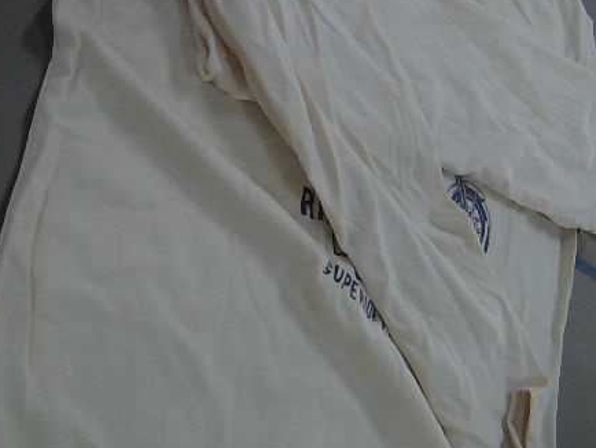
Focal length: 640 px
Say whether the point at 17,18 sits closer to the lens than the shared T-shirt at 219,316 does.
Yes

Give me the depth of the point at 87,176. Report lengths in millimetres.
Depth: 244 millimetres.

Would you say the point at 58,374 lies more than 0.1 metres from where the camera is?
Yes

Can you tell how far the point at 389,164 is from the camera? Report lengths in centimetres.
Roughly 37 centimetres from the viewpoint.

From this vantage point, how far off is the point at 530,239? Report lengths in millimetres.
Looks like 469 millimetres.

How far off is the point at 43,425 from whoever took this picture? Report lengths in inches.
About 9 inches from the camera.

